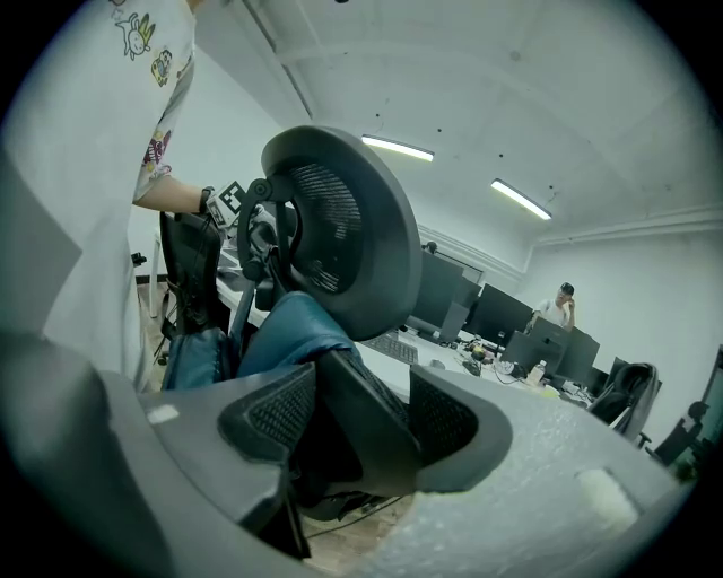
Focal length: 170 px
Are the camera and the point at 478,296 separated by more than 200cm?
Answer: No
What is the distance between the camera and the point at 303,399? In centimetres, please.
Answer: 9
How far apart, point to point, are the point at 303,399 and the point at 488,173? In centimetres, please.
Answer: 358
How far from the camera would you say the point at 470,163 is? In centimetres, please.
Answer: 219
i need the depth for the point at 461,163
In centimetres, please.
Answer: 229
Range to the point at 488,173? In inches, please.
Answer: 86
